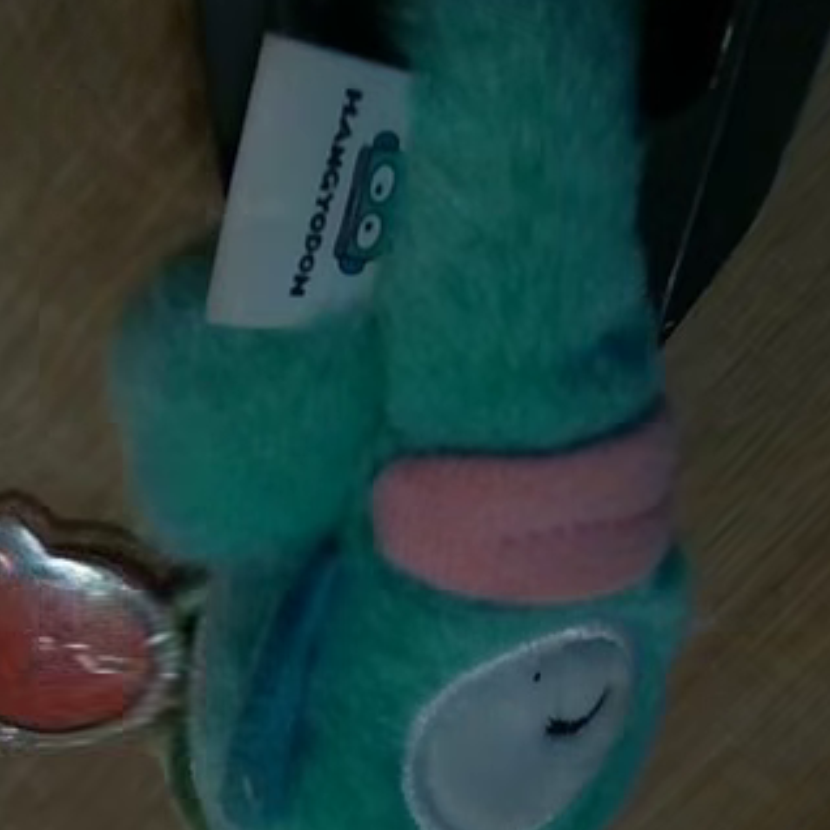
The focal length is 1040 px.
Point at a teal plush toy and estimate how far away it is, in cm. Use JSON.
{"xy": [411, 484], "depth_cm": 8.2}
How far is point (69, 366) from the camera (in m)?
0.113
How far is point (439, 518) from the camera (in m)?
0.082
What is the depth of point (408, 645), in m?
0.086
